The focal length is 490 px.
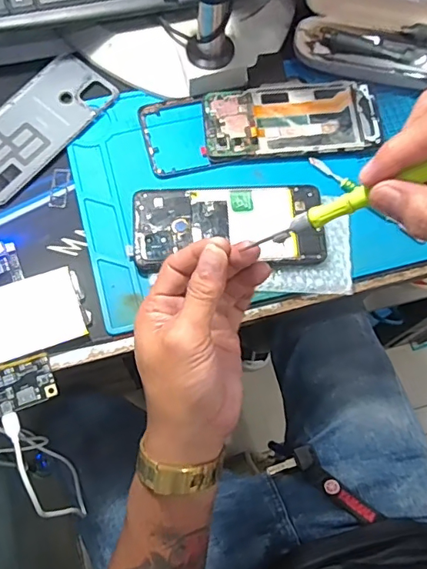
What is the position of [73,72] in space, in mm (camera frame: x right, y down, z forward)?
(-135, -202, 489)

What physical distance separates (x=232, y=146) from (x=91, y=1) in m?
0.181

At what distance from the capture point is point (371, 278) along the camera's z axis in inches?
17.24

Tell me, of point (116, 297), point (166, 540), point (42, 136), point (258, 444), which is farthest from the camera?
point (258, 444)

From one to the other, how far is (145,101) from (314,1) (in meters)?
0.185

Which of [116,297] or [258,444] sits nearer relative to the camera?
[116,297]

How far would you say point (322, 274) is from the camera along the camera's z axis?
0.427 m

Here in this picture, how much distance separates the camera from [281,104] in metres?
0.480

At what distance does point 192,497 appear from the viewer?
32.2 centimetres

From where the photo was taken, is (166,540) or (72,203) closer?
(166,540)

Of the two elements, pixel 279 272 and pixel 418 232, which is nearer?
pixel 418 232

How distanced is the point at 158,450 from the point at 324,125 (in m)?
0.331

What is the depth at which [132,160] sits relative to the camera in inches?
18.14

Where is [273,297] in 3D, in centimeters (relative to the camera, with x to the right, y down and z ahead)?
(5.1, 1.2, 42.2)

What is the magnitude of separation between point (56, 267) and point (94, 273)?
1.30 inches

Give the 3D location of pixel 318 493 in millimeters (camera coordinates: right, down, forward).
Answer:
(111, 219, 505)

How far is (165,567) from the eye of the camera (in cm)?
32.9

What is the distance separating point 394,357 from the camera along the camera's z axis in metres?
1.162

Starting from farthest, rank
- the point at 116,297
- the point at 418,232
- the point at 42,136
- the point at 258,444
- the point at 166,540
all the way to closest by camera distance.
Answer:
the point at 258,444 > the point at 42,136 > the point at 116,297 > the point at 166,540 > the point at 418,232

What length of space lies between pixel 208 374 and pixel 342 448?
301 mm

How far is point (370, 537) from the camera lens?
45.2cm

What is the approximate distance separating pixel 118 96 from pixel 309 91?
0.590 feet

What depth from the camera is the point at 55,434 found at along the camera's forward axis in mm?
609
